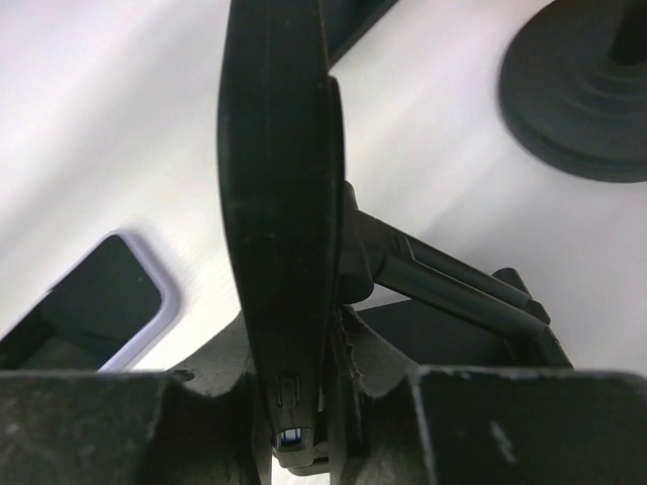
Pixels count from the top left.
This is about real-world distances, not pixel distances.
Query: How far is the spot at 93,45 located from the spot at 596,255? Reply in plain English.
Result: That's roughly 393mm.
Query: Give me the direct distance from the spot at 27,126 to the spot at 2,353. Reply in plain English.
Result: Estimated: 189mm.
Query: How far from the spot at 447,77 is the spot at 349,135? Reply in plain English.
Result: Around 65mm.
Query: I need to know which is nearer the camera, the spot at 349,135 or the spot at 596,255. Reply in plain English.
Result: The spot at 596,255 is nearer the lens.
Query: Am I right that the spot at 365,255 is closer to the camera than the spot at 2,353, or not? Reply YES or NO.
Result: YES
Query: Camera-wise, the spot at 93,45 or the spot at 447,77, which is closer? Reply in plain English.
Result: The spot at 447,77, by the look of it.
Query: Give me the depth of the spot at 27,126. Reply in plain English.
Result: It's 346mm away.
